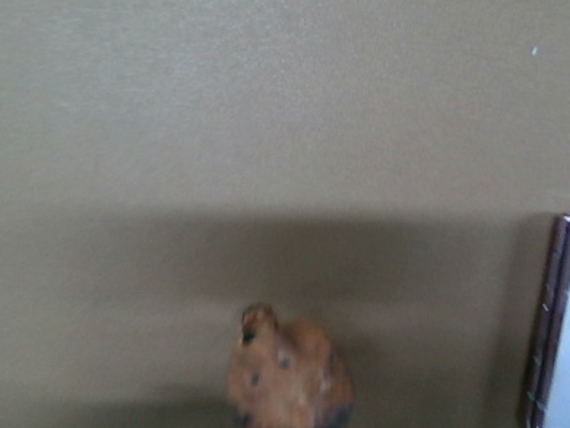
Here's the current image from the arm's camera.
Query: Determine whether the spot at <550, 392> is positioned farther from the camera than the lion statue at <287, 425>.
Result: Yes
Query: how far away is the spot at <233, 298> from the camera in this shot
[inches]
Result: I'd estimate 8.0 in.
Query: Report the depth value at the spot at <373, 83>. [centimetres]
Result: That's 19.5 cm.
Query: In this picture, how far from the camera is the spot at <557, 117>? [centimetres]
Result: Maybe 19.7 cm.
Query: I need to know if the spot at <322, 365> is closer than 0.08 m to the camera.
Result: No
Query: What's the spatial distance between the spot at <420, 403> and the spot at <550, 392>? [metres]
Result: Somewhere around 0.047 m.
